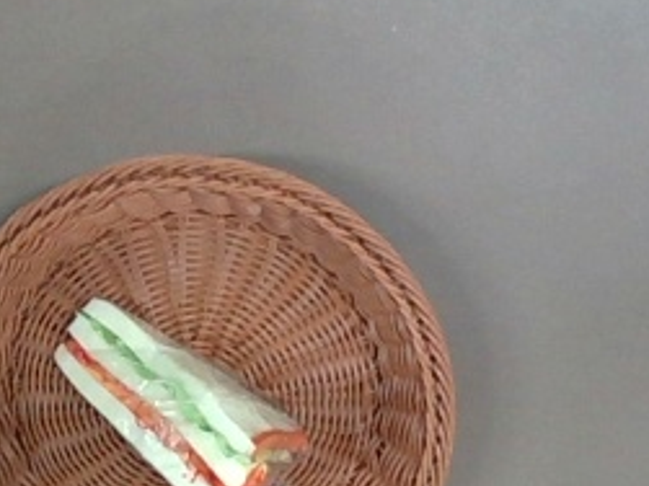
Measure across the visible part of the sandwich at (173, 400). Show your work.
Real size: about 6.1 cm
Edges: (130, 446), (210, 362)
Size in the image = sqrt((210 - 130)^2 + (446 - 362)^2) = 116 px
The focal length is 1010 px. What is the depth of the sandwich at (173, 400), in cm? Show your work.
Depth = focal length * real size / size in the image = 1010 * 6.1 / 116 = 53.1 cm
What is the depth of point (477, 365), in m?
0.604
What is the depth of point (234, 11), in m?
0.564
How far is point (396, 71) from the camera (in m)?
0.569
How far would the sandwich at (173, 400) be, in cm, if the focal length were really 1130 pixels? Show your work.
Depth = focal length * real size / size in the image = 1130 * 6.1 / 116 = 59.4 cm
